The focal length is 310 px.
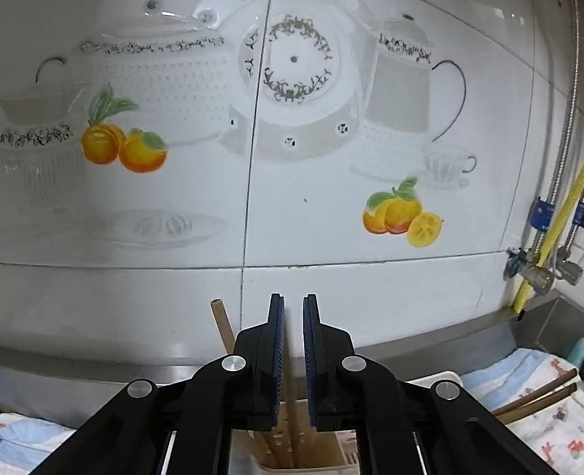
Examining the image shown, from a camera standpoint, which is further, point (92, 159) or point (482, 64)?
point (482, 64)

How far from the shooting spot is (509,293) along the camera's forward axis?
0.402 metres

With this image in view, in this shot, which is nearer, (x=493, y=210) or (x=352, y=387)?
(x=352, y=387)

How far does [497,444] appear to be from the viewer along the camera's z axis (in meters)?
0.044

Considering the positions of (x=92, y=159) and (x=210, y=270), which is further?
(x=210, y=270)

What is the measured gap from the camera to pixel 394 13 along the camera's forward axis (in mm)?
190

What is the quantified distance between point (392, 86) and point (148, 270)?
247 mm

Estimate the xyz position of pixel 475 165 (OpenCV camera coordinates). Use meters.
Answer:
(0.194, -0.075, 0.273)

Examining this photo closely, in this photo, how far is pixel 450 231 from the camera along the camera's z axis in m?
0.299

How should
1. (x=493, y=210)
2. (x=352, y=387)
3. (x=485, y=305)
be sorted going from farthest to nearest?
(x=485, y=305) → (x=493, y=210) → (x=352, y=387)

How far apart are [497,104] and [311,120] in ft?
0.721

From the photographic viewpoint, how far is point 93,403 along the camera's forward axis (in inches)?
8.98

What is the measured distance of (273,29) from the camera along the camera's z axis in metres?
0.177

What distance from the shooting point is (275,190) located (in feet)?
0.746

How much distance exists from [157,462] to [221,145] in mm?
191

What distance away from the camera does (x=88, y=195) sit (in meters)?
0.186

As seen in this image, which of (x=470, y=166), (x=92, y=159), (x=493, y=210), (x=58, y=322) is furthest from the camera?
(x=493, y=210)

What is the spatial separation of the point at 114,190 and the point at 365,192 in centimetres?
19.9

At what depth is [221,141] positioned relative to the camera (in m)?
0.201

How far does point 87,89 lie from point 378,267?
0.954 ft

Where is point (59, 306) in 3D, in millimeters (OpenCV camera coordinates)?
(-210, 64, 211)

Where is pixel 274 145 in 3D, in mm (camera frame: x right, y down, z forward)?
(-13, -66, 213)

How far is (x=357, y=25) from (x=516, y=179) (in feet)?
0.909
